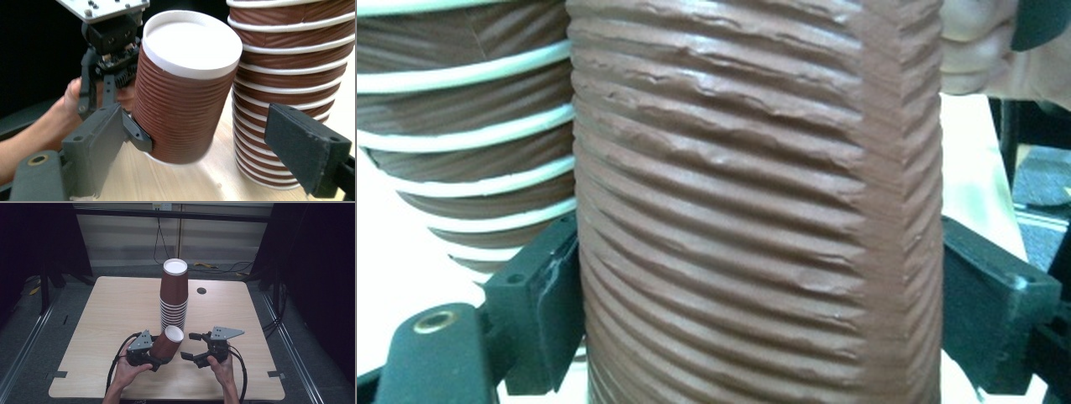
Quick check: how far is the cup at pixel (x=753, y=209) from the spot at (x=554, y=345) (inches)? My estimate is 1.9 inches.
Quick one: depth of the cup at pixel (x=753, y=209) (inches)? I'd say 2.1 inches.
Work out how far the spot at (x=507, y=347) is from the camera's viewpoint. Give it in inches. The spot at (x=507, y=347) sits about 2.5 inches away.
